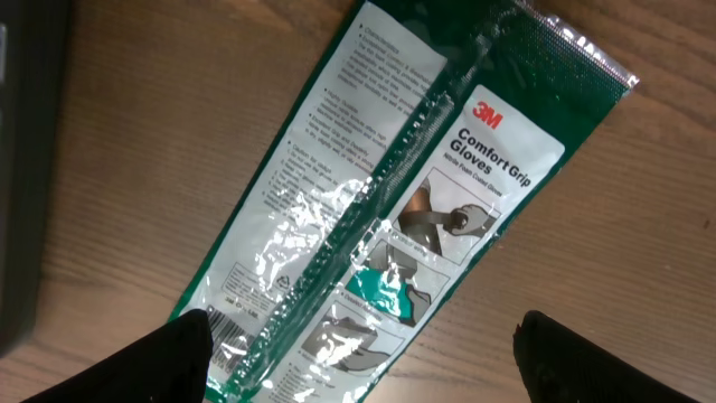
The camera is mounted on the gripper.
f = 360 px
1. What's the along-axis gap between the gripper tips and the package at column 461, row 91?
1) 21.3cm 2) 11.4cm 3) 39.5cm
2) 11.4cm
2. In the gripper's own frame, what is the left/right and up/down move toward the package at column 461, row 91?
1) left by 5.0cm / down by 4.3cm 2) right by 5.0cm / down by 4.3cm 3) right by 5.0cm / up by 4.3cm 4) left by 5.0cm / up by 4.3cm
3) right by 5.0cm / up by 4.3cm
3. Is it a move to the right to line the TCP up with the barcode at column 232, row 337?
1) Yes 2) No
2) No
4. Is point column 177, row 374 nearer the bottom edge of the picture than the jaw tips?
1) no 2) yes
2) yes
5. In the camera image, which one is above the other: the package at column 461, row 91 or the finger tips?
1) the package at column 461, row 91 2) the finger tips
1) the package at column 461, row 91
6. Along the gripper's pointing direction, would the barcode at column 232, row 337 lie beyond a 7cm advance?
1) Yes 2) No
1) Yes
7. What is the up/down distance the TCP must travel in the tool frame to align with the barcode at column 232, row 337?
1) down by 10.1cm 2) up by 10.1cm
1) down by 10.1cm
